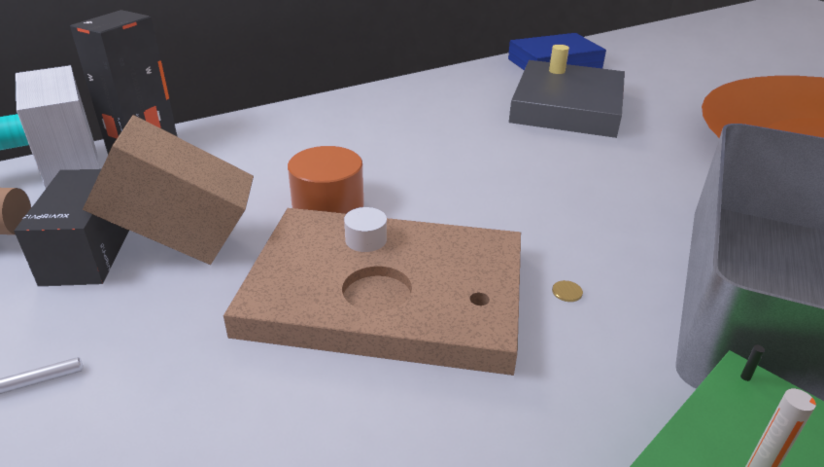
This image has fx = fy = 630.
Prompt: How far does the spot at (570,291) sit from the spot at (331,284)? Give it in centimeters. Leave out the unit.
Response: 14.4

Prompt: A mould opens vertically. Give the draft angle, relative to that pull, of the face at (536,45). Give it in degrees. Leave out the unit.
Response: 90

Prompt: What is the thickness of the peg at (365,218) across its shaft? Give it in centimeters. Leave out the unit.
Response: 2.6

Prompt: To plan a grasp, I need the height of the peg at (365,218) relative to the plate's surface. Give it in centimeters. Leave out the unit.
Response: 1.6

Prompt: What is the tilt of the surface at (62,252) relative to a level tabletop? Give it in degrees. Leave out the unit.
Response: 90

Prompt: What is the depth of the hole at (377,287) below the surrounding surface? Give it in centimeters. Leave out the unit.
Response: 0.7

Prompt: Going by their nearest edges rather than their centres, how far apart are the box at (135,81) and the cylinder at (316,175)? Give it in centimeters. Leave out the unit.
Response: 13.5

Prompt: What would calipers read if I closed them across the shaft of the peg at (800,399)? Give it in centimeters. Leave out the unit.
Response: 0.9

